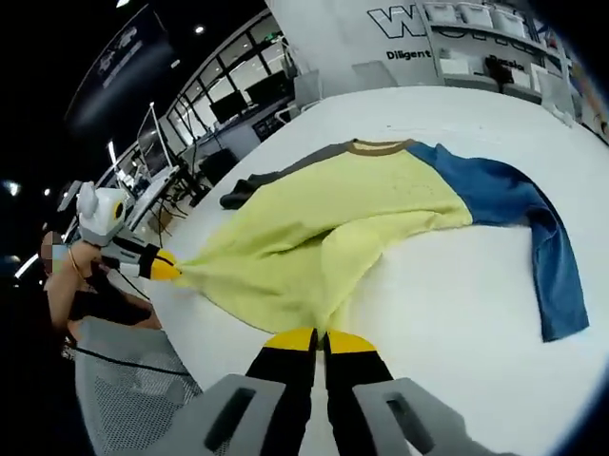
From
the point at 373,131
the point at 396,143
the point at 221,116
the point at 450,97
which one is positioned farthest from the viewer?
the point at 221,116

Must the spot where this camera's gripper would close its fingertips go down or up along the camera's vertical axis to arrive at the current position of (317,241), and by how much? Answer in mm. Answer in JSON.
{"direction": "up", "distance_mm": 51}

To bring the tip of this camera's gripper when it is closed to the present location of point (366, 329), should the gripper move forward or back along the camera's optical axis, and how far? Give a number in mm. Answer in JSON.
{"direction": "forward", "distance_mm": 29}

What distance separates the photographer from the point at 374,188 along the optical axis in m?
0.263

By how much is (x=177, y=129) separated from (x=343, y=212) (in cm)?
711.8

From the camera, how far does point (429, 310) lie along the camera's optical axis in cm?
14.4

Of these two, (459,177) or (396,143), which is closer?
(459,177)

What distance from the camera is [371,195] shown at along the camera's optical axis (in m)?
0.255

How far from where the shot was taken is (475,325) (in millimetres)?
116

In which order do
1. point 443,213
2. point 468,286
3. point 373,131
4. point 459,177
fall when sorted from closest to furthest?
point 468,286 < point 443,213 < point 459,177 < point 373,131

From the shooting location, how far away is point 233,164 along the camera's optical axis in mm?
2267

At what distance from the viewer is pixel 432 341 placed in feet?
0.415

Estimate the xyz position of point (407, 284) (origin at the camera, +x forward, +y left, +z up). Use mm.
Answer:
(167, -84, -43)

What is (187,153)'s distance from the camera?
385.9cm

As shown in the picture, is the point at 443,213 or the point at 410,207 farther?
the point at 410,207

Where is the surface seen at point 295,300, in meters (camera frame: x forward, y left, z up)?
(0.191, 0.020, -0.062)

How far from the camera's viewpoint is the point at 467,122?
31.5cm

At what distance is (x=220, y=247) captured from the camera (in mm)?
287

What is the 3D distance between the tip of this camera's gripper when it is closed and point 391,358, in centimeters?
6.4

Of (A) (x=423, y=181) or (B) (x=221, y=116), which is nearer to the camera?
(A) (x=423, y=181)

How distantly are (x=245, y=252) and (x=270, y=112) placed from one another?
2.219 m

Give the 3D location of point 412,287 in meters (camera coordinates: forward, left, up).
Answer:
(0.164, -0.088, -0.045)

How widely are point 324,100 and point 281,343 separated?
1146 millimetres

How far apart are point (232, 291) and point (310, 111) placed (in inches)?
33.67

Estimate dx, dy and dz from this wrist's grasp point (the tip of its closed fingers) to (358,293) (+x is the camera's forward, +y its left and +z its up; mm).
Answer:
(53, -29, 4)

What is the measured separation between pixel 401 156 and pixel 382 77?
1.857 meters

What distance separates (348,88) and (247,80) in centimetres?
237.6
